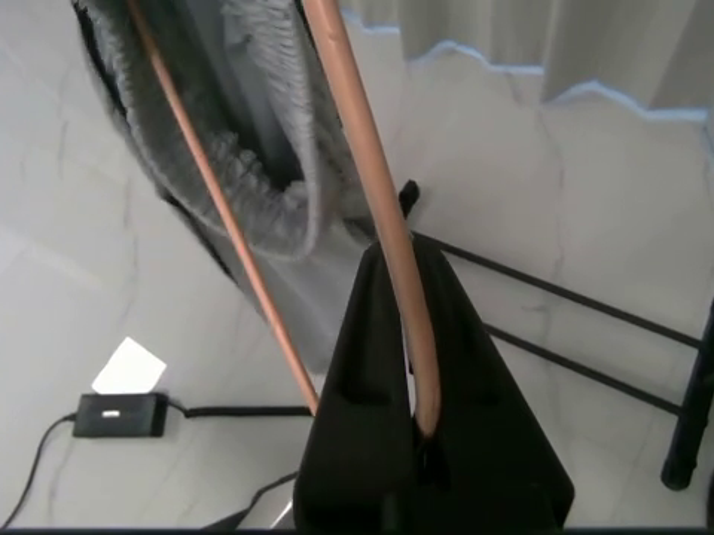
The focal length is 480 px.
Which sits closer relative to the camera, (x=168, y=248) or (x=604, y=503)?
(x=604, y=503)

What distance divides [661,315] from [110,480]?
50.04 inches

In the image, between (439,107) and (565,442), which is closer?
(565,442)

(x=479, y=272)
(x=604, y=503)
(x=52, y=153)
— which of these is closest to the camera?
(x=604, y=503)

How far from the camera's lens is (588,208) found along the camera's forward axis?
1.134m

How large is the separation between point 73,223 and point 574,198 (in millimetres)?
1384

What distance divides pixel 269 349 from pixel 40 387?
1.981 feet

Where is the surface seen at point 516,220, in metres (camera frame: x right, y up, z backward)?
(0.383, 0.112, -1.157)

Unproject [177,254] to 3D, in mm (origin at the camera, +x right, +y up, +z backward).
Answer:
(-491, 34, -1317)

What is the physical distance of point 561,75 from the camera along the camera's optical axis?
120.3 cm

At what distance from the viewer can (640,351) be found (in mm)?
993

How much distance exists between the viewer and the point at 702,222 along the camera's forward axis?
1069mm

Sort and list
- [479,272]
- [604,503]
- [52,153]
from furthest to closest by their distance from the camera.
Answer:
[52,153] > [479,272] > [604,503]

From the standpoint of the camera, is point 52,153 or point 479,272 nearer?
point 479,272

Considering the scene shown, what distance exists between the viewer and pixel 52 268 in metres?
1.353

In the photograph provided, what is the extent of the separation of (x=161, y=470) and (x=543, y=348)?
89.2 centimetres

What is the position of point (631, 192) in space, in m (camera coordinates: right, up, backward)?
(0.646, 0.177, -1.126)

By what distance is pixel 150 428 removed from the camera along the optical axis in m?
1.102

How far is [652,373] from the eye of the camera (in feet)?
3.190

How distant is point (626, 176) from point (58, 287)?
4.943ft

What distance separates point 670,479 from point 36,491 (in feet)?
4.435

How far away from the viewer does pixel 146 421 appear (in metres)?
1.111

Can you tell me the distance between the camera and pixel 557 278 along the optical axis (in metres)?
1.085
